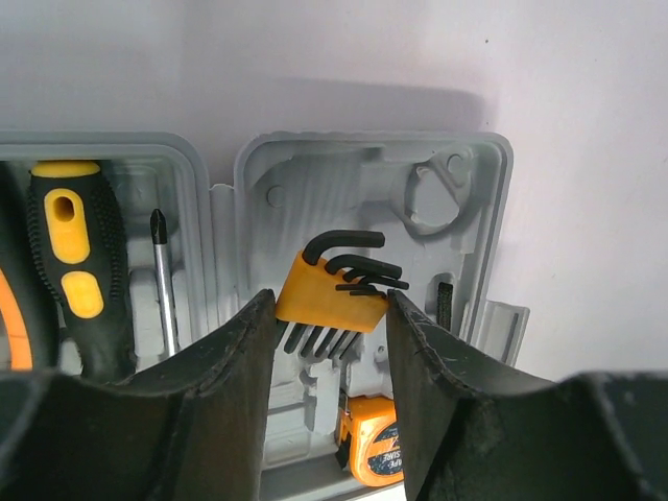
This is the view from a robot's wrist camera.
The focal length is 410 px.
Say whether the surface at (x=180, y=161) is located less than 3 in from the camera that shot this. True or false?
False.
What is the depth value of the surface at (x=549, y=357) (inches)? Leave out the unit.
11.4
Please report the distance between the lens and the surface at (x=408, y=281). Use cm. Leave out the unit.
19.3
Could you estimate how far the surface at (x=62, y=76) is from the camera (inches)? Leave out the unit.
5.0
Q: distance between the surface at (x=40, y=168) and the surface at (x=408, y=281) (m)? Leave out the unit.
0.147
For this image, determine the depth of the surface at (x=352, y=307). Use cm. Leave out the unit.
13.7
